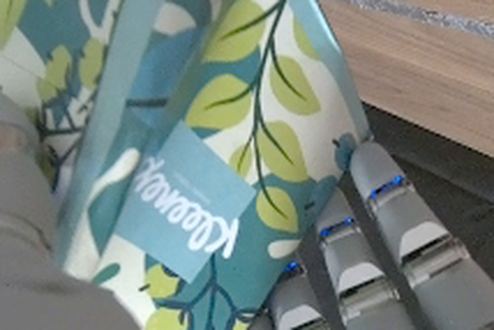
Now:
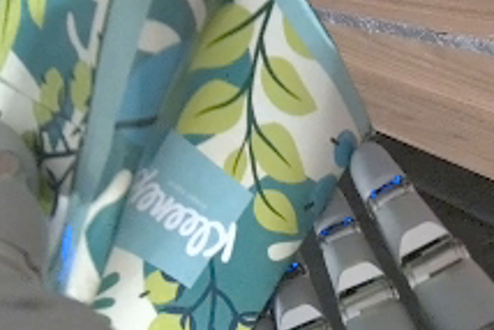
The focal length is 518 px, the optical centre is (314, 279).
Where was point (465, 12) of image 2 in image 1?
out of view
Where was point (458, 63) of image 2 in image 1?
[446, 41]
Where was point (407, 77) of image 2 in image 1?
[395, 51]
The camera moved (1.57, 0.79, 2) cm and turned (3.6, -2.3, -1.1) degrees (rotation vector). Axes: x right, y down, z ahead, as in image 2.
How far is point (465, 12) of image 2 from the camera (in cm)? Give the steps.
In image 1: out of view, so can't triangulate
Estimated depth ≈ 38.5 cm
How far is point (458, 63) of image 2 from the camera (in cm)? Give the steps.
In image 1: (446, 41)
Lens distortion: small, but non-square pixels can throw off triangulation
Estimated depth ≈ 45.8 cm
